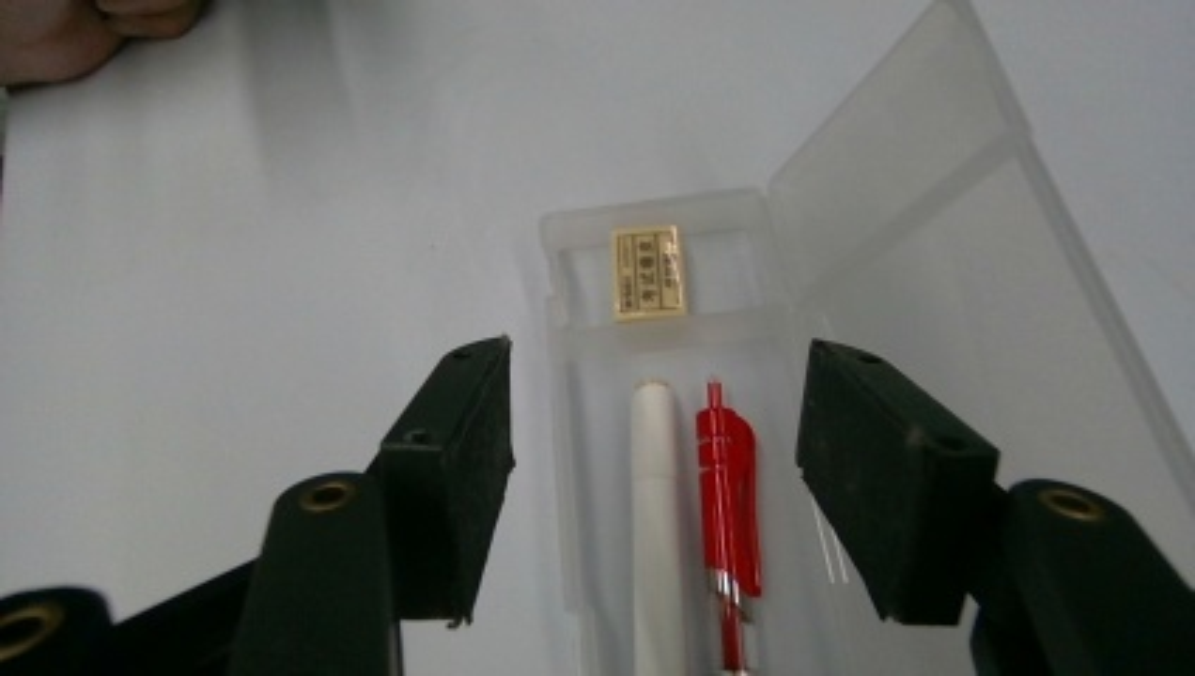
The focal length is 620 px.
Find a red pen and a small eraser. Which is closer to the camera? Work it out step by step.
Red pen: pixel (722, 429), depth ~ 17.1 cm
Small eraser: pixel (644, 246), depth ~ 19.4 cm
Compare the depths: 17.1 < 19.4
Answer: red pen
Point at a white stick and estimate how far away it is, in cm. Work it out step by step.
Pixel: (652, 409)
Opposite edges: (632, 528), (680, 527)
Size in pixels = sqrt((680 - 632)**2 + (528 - 527)**2) = 48 px
True size ~ 1.3 cm
Depth = focal length * true size / size in pixels = 620 * 1.3 / 48 = 16.8 cm
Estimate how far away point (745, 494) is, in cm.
16.5
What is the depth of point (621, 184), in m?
0.222
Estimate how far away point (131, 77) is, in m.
0.269
